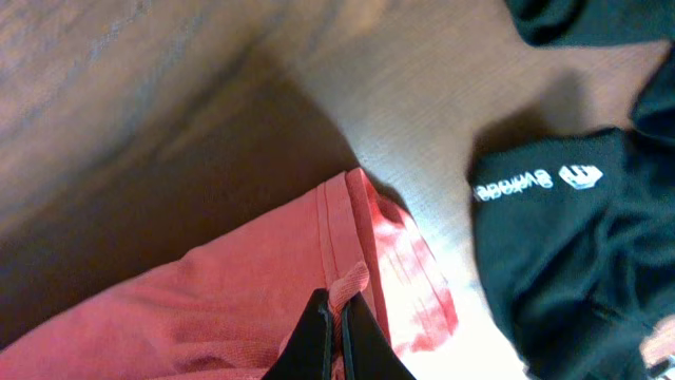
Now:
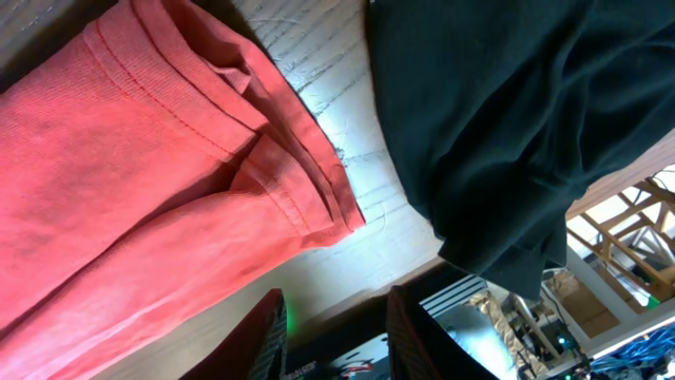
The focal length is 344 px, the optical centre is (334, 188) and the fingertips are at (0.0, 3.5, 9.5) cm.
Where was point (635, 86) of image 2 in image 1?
[669, 247]
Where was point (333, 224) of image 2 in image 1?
[441, 333]
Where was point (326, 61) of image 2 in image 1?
[446, 228]
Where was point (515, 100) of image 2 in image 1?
[573, 255]
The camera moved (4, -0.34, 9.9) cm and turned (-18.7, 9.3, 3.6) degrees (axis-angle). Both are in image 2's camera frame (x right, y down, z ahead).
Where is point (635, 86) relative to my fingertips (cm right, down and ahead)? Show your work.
In image 1: (669, 247)
Lens distortion: small
Without the rotation = (669, 247) rotated by (18.7, -9.3, -3.6) degrees = (576, 116)
Shift in x = 576 - 635 = -59 px
Pixels from centre = 576 - 334 = 242 px
Depth = (focal length × move right - pixels from centre × move ahead) / shift = (344 × 4 - 242 × 9.9) / (-59) = (1376 - 2395.8) / (-59) = -1019.8 / (-59) = 17.3 cm
Right of the camera ≈ 15.4 cm
Down from the camera ≈ -5.2 cm
Offset = (right, down, depth) - fingertips = (15.4, -5.2, 17.3) - (0.0, 3.5, 9.5) = (15.4, -8.7, 7.8) cm
Between the fingers? no
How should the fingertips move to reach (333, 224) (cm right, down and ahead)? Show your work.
In image 1: (441, 333)
Lens distortion: small
Without the rotation = (441, 333) rotated by (18.7, -9.3, -3.6) degrees = (381, 206)
Shift in x = 381 - 333 = 48 px
Pixels from centre = 381 - 334 = 47 px
Depth = (focal length × move right - pixels from centre × move ahead) / shift = (344 × 4 - 47 × 9.9) / 48 = (1376 - 465.3) / 48 = 910.7 / 48 = 19.0 cm
Right of the camera = (x - centre x) × depth / focal length = (333 - 334) × 19.0 / 344 = -0.1 cm
Down from the camera = (y - centre y) × depth / focal length = (224 - 188) × 19.0 / 344 = 2.0 cm
Offset = (right, down, depth) - fingertips = (-0.1, 2.0, 19.0) - (0.0, 3.5, 9.5) = (-0.1, -1.5, 9.5) cm
Between the fingers? no
